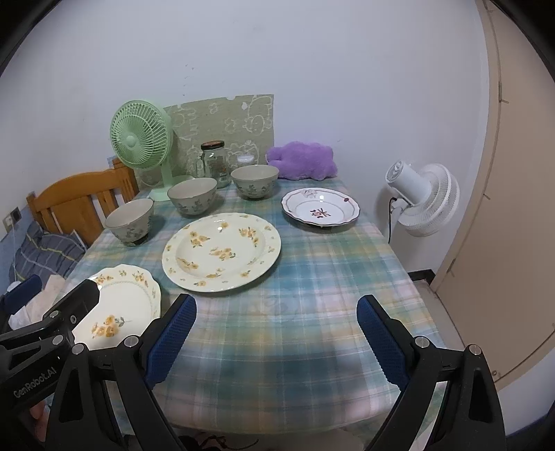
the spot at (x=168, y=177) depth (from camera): 62 cm
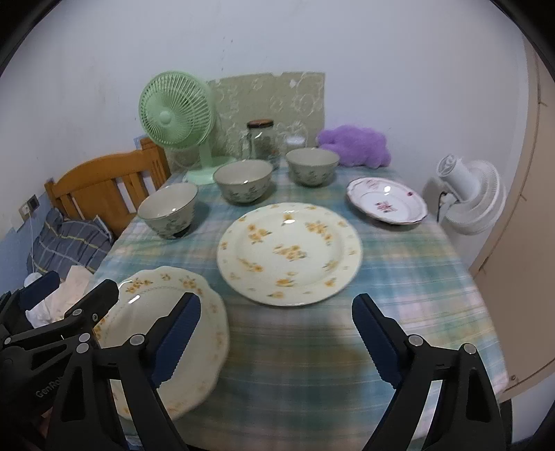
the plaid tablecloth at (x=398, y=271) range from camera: 29 cm
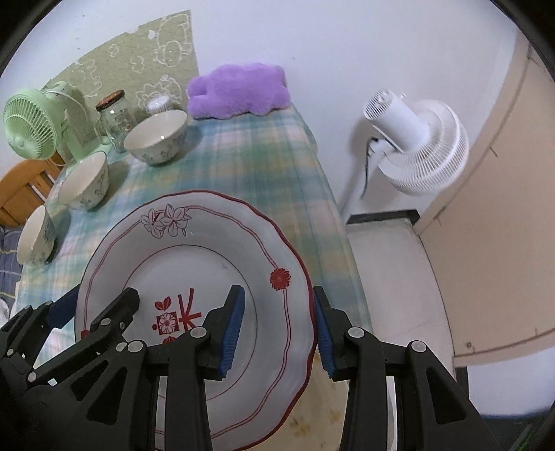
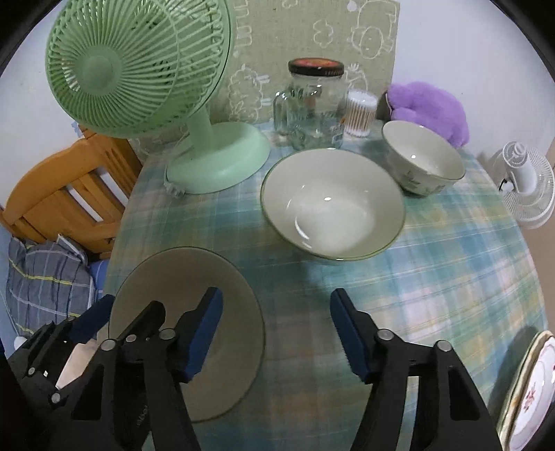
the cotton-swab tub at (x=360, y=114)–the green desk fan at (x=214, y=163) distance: 25 cm
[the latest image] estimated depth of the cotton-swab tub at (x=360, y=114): 29 cm
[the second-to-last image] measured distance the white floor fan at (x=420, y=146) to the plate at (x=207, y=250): 52 cm
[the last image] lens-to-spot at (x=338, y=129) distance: 27 cm
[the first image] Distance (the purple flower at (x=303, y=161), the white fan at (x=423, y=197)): 43 cm
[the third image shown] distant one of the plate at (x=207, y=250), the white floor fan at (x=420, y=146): the white floor fan
